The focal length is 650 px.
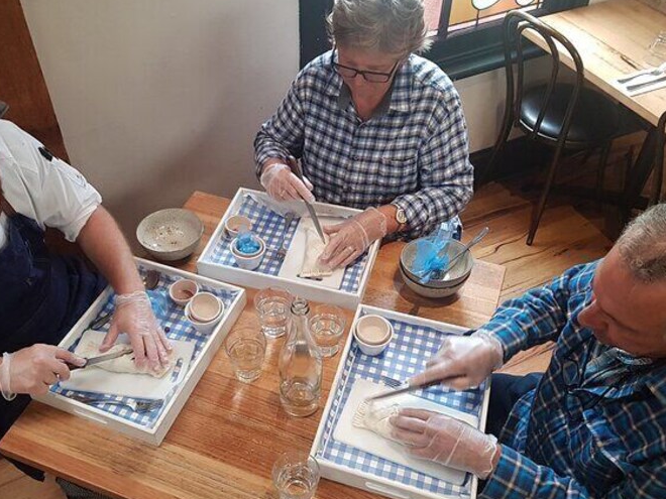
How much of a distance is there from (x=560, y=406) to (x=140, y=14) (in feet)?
5.87

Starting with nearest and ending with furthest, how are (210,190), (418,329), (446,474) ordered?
(446,474) < (418,329) < (210,190)

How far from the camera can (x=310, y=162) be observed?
7.12 feet

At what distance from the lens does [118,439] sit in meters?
1.43

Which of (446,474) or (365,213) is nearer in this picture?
(446,474)

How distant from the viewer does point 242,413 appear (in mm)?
1486

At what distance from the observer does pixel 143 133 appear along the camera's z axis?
2495 mm

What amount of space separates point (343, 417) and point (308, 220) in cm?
67

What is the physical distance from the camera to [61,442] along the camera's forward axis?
143 cm

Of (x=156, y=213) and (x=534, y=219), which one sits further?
(x=534, y=219)

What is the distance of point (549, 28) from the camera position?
8.77 feet

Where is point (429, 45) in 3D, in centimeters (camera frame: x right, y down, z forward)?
(29, -61, 194)

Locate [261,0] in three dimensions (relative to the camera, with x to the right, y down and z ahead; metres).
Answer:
(-0.26, -0.91, 2.35)

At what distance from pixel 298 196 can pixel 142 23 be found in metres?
0.87

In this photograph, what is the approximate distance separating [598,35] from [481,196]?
968 millimetres

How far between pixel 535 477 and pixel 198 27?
1.82 meters

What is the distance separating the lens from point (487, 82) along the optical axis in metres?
3.22

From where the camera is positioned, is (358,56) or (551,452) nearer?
(551,452)

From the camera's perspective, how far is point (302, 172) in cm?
224

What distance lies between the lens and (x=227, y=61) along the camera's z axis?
96.9 inches

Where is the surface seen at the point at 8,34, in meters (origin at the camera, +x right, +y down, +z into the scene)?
(-1.00, -0.67, 1.95)

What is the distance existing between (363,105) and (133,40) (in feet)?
2.84

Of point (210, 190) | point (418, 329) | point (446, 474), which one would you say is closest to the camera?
point (446, 474)
